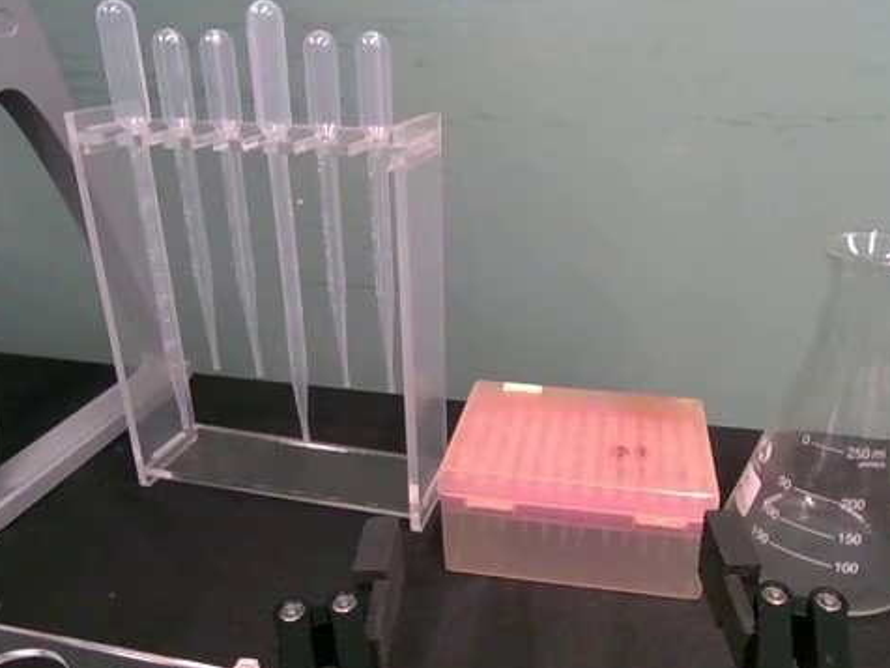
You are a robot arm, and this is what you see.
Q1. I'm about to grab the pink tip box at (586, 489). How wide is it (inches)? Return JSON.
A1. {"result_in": 4.4}

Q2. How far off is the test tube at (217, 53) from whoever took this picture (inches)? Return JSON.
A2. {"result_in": 11.8}

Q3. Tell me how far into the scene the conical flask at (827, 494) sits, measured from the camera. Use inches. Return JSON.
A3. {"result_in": 11.4}

